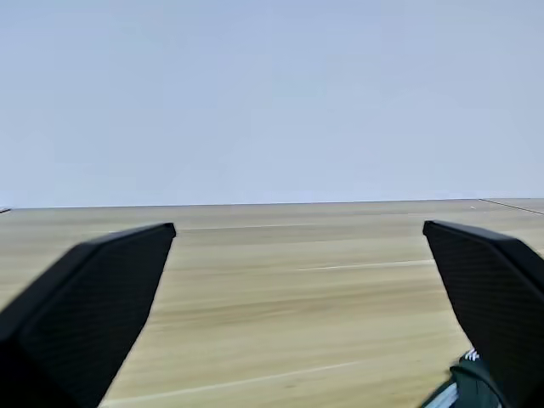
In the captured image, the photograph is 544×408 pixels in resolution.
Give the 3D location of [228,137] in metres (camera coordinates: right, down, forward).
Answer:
(-0.126, -0.208, 0.657)

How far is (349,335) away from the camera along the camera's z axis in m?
0.282

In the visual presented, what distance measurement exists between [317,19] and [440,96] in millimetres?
377

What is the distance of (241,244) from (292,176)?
0.956 ft

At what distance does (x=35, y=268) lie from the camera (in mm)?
392

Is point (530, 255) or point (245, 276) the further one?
point (245, 276)

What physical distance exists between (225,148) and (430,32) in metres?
0.591

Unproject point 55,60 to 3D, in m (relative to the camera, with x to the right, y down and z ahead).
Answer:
(-0.490, -0.348, 0.560)

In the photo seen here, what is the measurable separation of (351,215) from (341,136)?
0.214 meters

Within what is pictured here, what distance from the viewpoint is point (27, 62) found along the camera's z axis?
55.2cm

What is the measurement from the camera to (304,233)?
1.830ft

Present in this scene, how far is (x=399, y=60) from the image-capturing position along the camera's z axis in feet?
2.134

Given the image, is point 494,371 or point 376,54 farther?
point 376,54

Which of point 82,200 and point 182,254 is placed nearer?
point 182,254

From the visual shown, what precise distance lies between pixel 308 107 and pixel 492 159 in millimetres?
566

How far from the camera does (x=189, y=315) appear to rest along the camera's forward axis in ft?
0.994

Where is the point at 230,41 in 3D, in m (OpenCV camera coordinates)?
(-0.108, -0.409, 0.595)

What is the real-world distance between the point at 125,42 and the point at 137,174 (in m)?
0.292

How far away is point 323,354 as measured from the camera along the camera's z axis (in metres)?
0.256

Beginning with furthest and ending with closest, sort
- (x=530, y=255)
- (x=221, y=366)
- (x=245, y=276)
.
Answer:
(x=245, y=276) > (x=221, y=366) > (x=530, y=255)

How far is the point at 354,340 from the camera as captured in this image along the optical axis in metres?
0.275

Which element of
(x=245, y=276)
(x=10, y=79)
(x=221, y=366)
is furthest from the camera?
(x=10, y=79)

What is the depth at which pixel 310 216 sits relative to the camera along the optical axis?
2.211 ft
